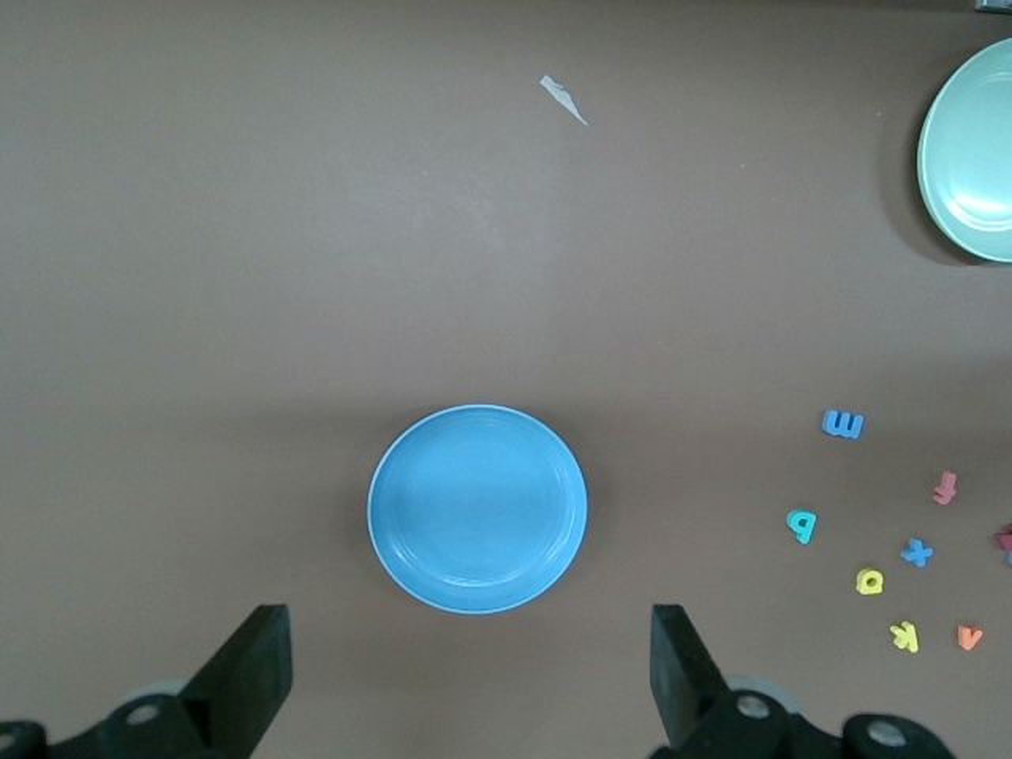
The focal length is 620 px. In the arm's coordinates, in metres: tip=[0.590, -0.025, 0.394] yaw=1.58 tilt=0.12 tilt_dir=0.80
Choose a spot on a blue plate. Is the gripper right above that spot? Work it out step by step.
Blue plate: at (476, 494)
Where the gripper would land: (461, 379)
Gap right in the picture ≈ 0.010 m
Gap up in the picture ≈ -0.106 m
Picture right, in the arm's axes = (cos(yaw), sin(yaw)) = (cos(1.58), sin(1.58)) = (-0.009, 1.000)
Picture up, in the arm's axes = (-sin(yaw), cos(yaw)) = (-1.000, -0.009)
Move = gap right × picture right + gap up × picture up = 0.010 × (-0.009, 1.000) + (-0.106) × (-1.000, -0.009) = (0.106, 0.011) m
New position = tip + move = (0.590, -0.025) + (0.106, 0.011) = (0.696, -0.014) m
Distance to move = √(0.106² + 0.011²) = 0.107 m
Lined up (within 0.02 m)? 0.107 ≥ 0.02, so no
